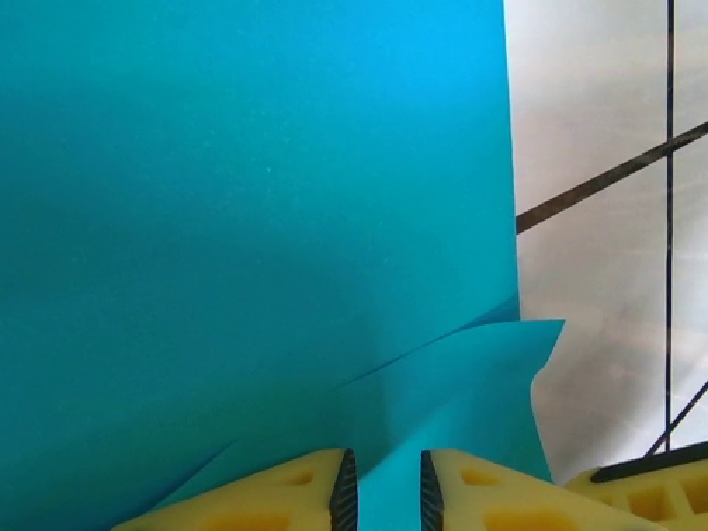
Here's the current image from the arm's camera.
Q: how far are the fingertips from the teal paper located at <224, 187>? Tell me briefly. Roughly 54 mm.
